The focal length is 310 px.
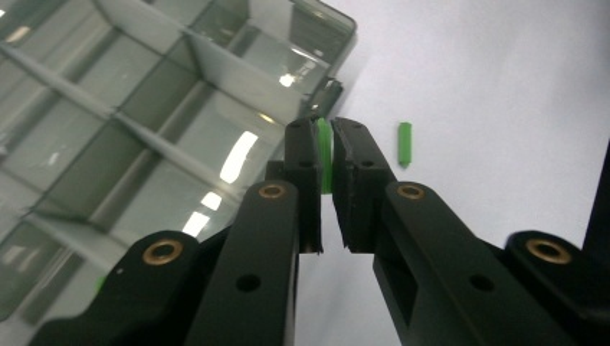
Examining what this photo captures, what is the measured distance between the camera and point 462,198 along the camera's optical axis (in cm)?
17.8

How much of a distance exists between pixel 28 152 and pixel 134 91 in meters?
0.077

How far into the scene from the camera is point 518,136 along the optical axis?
194 millimetres

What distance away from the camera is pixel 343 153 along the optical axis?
9.2 cm

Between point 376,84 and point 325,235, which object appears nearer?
point 325,235

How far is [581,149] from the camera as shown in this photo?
19.6 centimetres

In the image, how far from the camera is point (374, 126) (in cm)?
18.3

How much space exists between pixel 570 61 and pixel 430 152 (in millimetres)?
131

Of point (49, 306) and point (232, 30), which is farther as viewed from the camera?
point (232, 30)

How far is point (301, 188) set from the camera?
3.28 inches

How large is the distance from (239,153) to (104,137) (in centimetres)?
6.3

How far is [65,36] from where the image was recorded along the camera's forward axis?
171 mm

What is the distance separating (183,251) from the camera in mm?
61

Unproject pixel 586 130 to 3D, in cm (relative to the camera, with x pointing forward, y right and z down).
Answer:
(20.1, 18.2, -2.8)

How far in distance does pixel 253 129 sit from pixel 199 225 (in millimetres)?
59

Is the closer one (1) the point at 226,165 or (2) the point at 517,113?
(1) the point at 226,165

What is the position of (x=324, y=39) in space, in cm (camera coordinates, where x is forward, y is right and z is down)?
(17.0, 1.1, -7.3)
